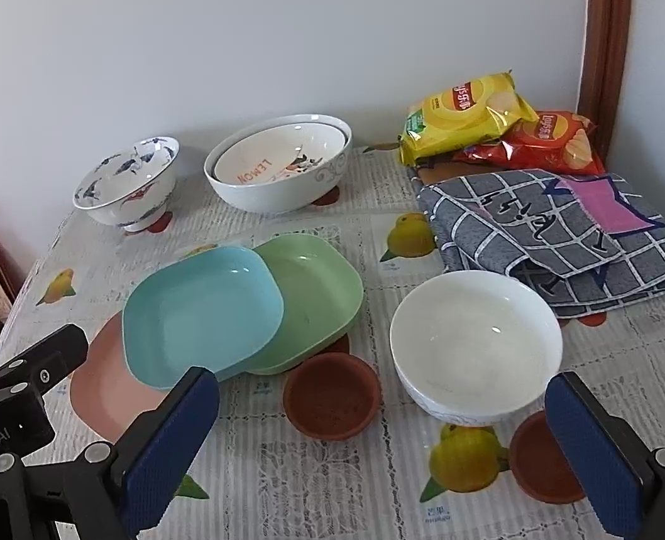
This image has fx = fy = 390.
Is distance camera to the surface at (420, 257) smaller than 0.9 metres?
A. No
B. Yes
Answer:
B.
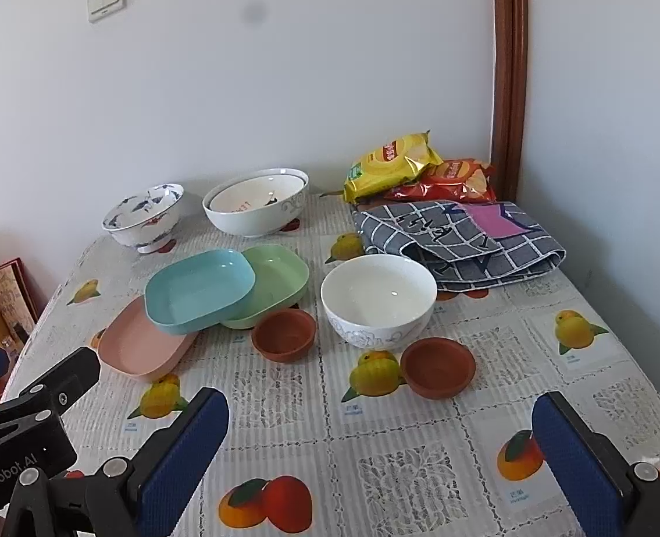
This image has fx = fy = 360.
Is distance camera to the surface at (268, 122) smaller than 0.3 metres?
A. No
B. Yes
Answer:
A.
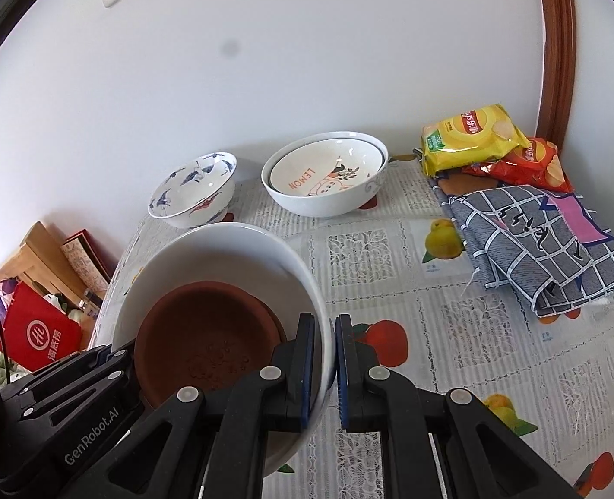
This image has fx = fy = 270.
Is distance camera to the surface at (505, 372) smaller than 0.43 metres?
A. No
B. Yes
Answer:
B.
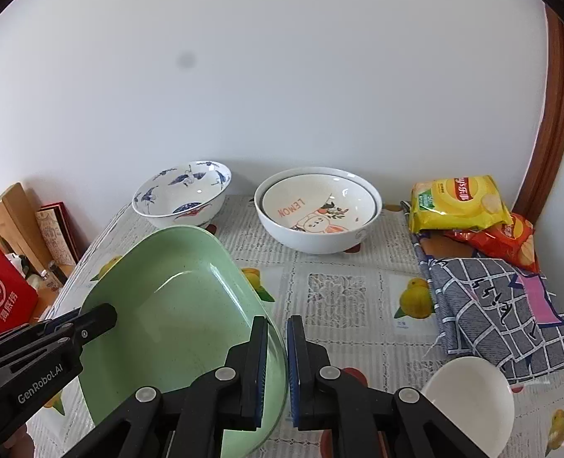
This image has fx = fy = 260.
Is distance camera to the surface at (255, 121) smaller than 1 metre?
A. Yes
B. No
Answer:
A.
